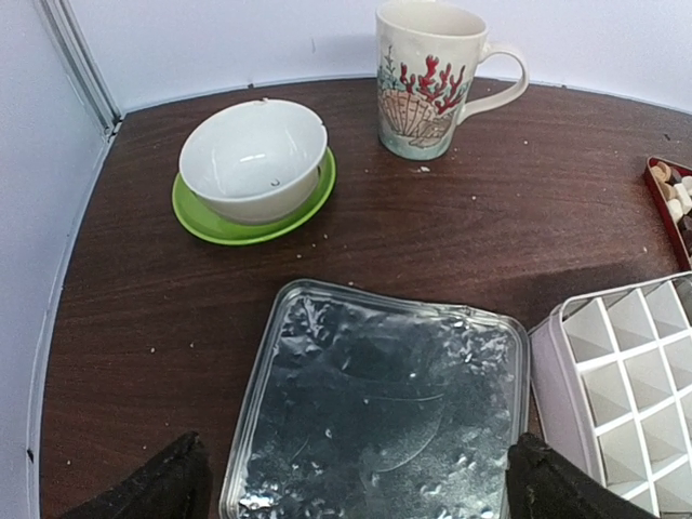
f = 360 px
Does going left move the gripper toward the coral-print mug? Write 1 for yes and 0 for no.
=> 0
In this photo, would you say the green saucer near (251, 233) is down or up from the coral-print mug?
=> Down
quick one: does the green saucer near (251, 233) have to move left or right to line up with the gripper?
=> Right
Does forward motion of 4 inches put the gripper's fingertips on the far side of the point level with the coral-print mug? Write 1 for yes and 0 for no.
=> 0
